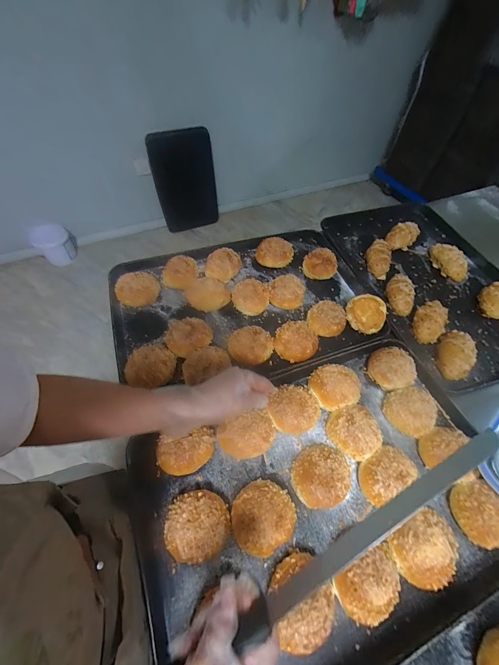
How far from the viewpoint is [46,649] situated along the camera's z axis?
0.163m

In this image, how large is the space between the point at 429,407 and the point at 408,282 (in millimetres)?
332

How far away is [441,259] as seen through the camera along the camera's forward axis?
0.763 meters

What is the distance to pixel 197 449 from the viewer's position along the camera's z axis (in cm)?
43.4

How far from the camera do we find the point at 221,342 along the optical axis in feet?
1.968

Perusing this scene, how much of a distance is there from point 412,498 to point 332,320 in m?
0.405

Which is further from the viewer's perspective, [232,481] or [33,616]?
[232,481]

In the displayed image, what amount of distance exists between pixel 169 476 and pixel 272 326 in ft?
1.200

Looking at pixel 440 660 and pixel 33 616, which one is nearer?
pixel 33 616

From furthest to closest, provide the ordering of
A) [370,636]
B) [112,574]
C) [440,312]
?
[440,312] → [370,636] → [112,574]

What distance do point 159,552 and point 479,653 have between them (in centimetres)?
43.5

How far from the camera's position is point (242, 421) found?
457mm

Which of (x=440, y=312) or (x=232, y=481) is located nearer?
(x=232, y=481)

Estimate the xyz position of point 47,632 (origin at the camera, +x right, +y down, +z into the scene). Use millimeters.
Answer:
(-125, 186, 166)

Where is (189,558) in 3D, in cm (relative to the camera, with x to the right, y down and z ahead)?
(-8.2, 30.8, 36.3)

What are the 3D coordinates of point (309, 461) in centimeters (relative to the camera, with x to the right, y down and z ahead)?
(9.9, 21.3, 44.2)

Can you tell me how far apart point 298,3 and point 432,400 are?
2332 mm

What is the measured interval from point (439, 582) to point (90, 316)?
154.6 centimetres

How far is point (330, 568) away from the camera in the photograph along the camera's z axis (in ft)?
0.752

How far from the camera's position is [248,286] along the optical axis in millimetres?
636

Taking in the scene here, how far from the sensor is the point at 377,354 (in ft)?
1.852

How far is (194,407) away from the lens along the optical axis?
33.5 centimetres

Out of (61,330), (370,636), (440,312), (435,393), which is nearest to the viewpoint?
(370,636)
